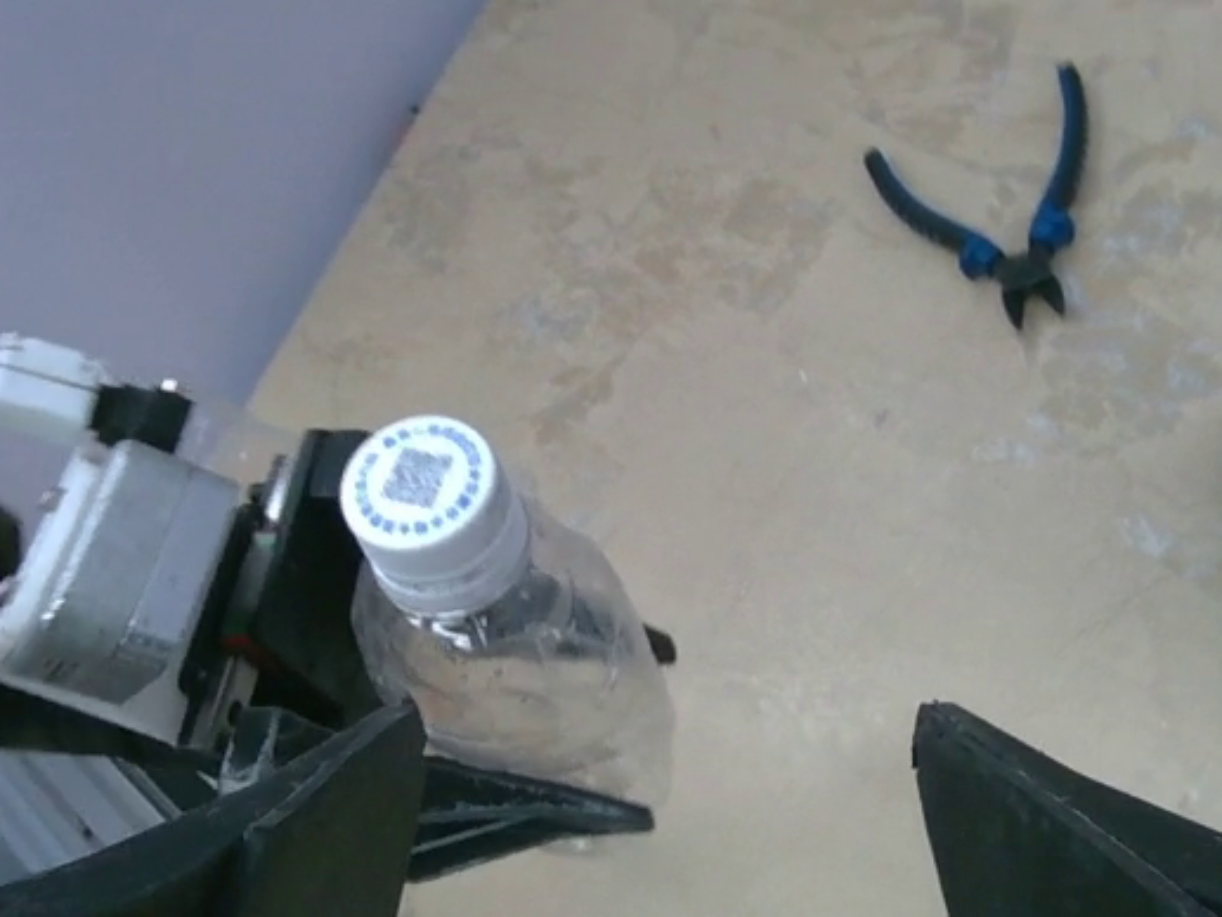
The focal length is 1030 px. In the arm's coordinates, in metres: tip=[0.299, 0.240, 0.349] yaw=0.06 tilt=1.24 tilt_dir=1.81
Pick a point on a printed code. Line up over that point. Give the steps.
Printed code: pixel (419, 469)
Going straight down, the gripper lands at: (1050, 898)
Gap right in the image ≈ -0.048 m
Gap up in the image ≈ 0.051 m
Image right, in the arm's axes = (cos(yaw), sin(yaw)) = (cos(0.06), sin(0.06)) = (0.998, 0.060)
Image up, in the arm's axes = (-sin(yaw), cos(yaw)) = (-0.060, 0.998)
Move = gap right * image right + gap up * image up = -0.048 * (0.998, 0.060) + 0.051 * (-0.060, 0.998) = (-0.051, 0.048) m
Goal = tip + move = (0.299, 0.240) + (-0.051, 0.048) = (0.248, 0.288) m
Distance to move = sqrt((-0.051)^2 + 0.048^2) = 0.070 m
Lined up already (within 0.02 m)? 0.070 >= 0.02, so no
